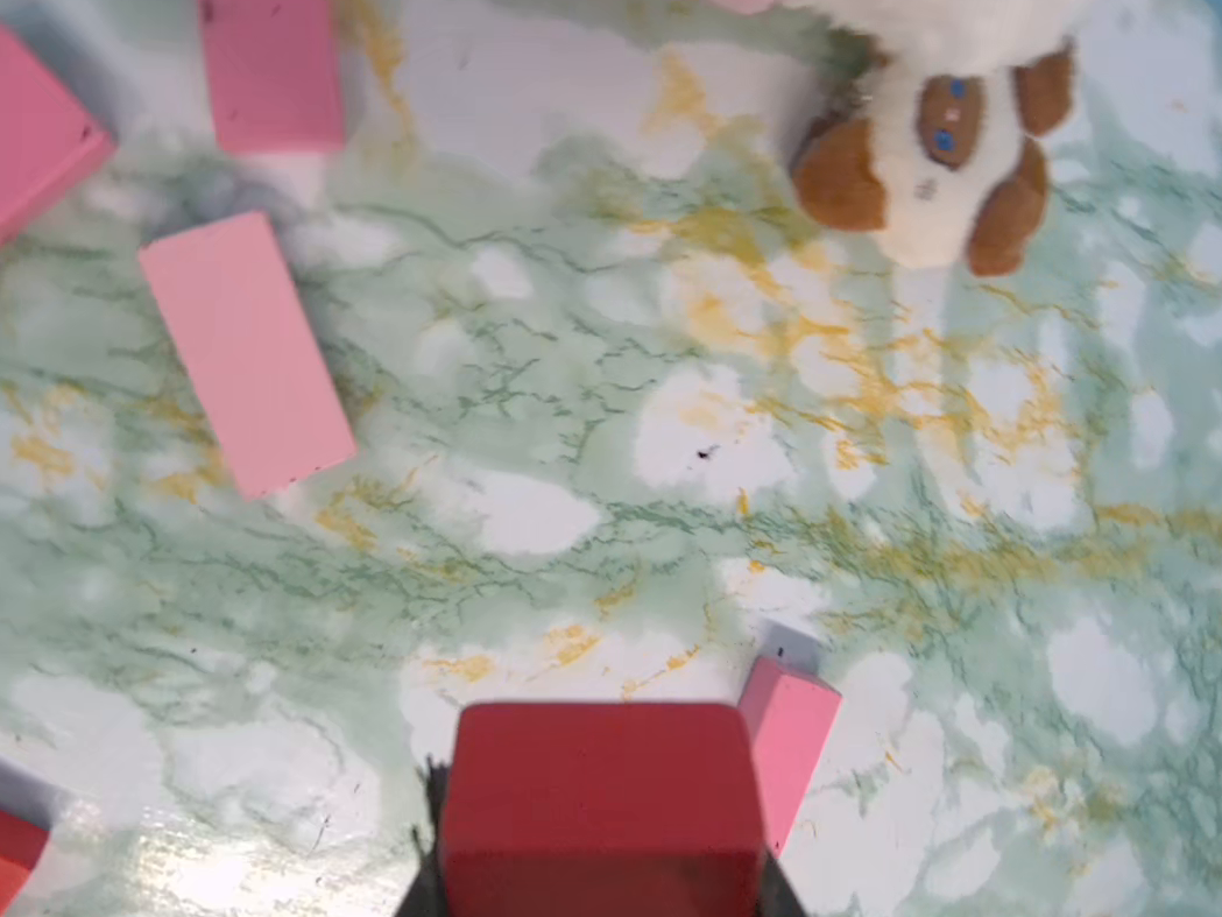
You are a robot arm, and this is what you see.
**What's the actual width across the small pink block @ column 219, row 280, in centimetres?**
2.9 cm

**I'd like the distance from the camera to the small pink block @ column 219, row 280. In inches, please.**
7.1 in

